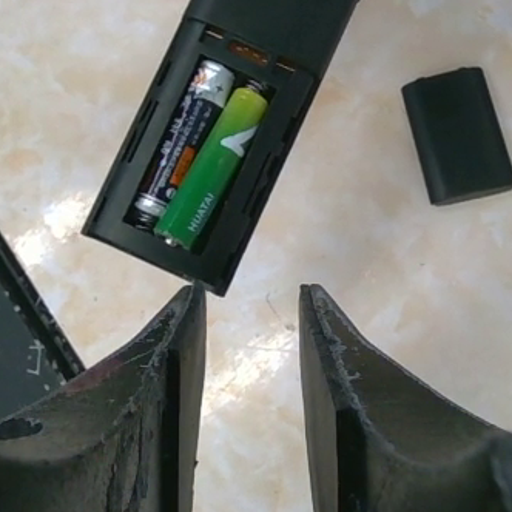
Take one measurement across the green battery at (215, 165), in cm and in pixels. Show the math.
Real size ≈ 4.5 cm
Edge pixels: (170, 244), (260, 88)
Size in pixels = √((260 - 170)² + (244 - 88)²) = 180 px
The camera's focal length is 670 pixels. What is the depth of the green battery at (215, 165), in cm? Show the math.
Depth = focal length · real size / size in pixels = 670 · 4.5 / 180 = 16.8 cm
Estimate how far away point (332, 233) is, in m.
0.320
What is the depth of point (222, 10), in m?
0.168
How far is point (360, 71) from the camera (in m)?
0.334
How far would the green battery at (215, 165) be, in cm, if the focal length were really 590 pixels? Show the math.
Depth = focal length · real size / size in pixels = 590 · 4.5 / 180 = 14.8 cm
